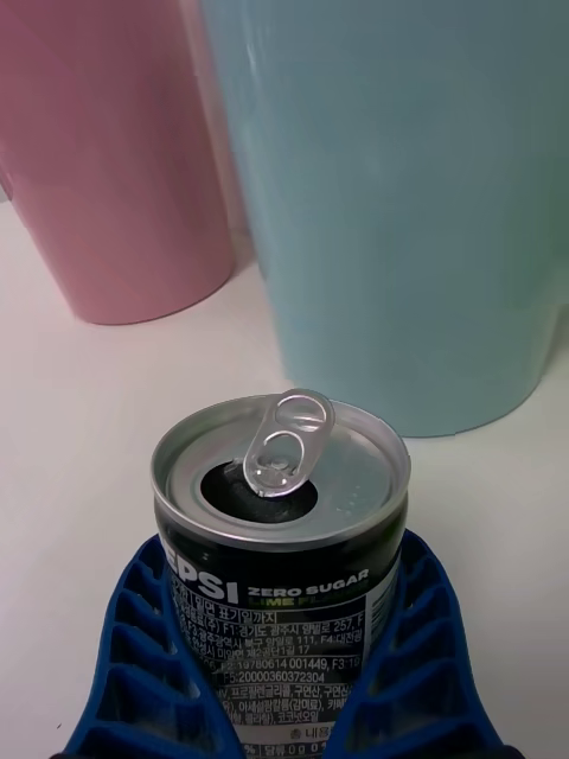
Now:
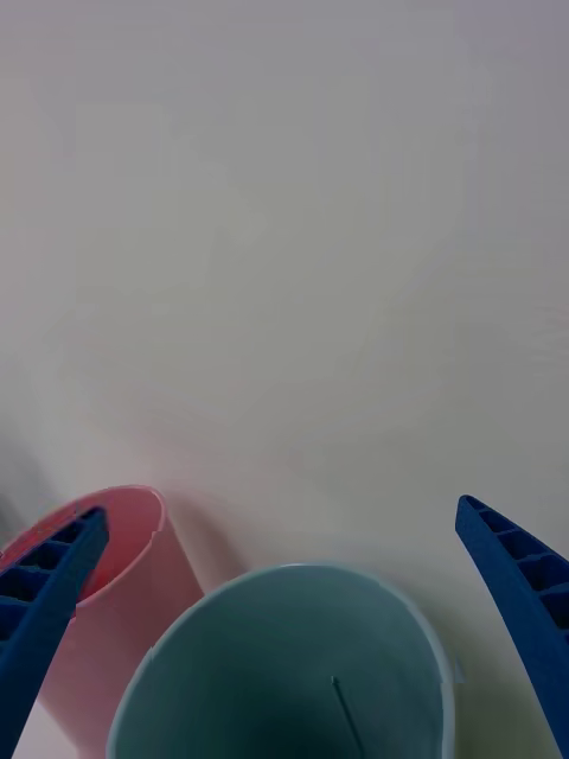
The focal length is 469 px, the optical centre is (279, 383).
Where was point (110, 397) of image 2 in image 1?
out of view
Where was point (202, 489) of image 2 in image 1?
out of view
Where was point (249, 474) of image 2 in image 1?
out of view
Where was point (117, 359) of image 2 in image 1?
out of view
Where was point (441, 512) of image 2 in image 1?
out of view
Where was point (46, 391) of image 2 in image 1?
out of view
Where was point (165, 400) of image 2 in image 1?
out of view
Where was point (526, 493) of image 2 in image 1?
out of view
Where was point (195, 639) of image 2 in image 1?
out of view
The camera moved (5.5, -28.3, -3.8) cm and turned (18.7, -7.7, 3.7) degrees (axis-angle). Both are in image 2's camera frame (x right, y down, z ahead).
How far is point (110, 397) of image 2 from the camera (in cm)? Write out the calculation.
In image 1: out of view, so can't triangulate
Depth ≈ 43.7 cm
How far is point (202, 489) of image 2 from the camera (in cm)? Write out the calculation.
In image 1: out of view, so can't triangulate
Depth ≈ 40.1 cm
